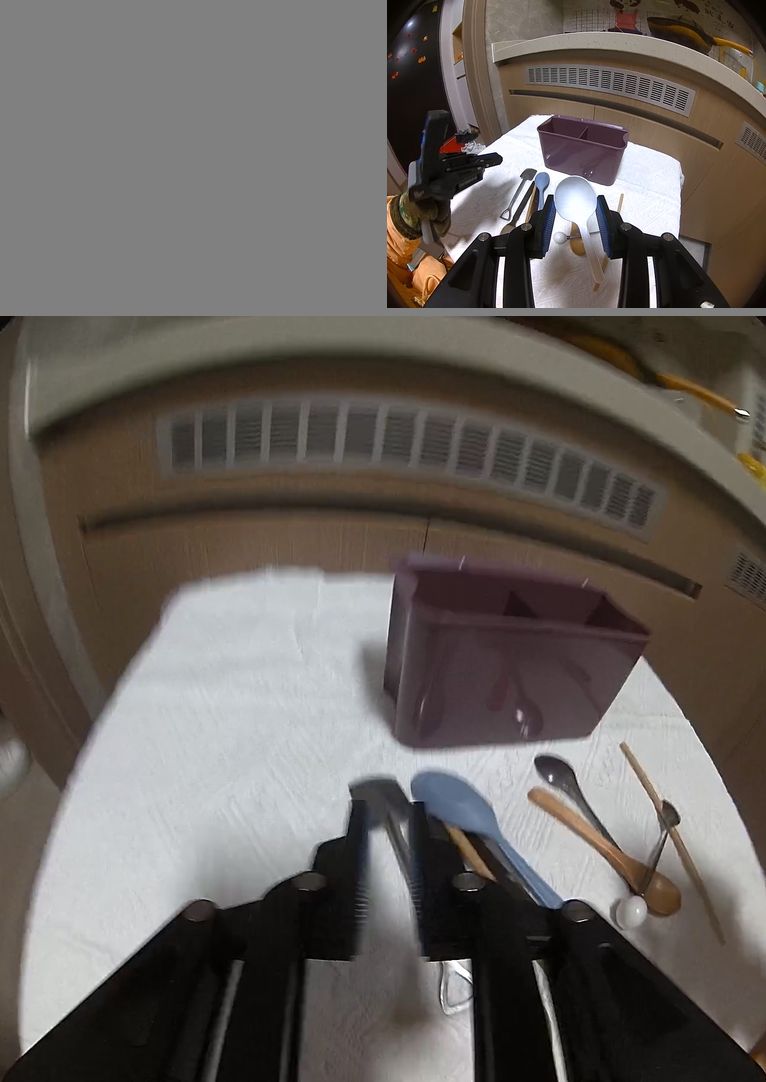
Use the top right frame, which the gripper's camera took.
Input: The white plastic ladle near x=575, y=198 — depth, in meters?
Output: Roughly 0.133 meters from the viewpoint.
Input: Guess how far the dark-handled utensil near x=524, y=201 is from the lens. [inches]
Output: Roughly 11.4 inches from the viewpoint.
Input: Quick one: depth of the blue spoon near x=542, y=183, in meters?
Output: Somewhere near 0.313 meters.
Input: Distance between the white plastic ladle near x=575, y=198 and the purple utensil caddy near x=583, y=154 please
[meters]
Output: The distance is about 0.165 meters.
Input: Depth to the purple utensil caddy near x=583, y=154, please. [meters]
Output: Estimated at 0.290 meters.
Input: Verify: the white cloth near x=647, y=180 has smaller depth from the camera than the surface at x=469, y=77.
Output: yes
